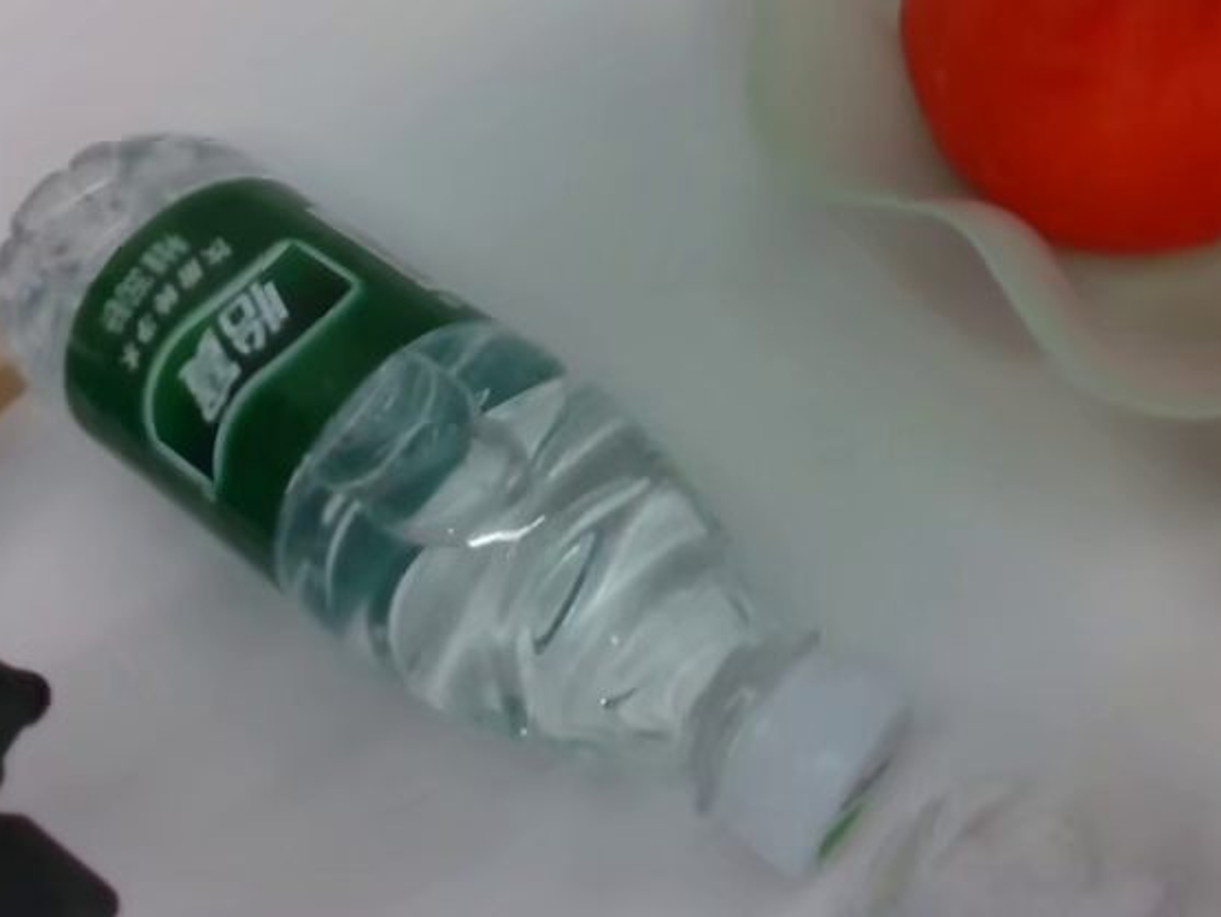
Along its longest axis, the bottle near (468, 514) measures 7.0 inches.
Side to side, the width of the bottle near (468, 514) is about 2.2 inches.
The distance from the camera to the bottle near (468, 514) is 8.0 inches.
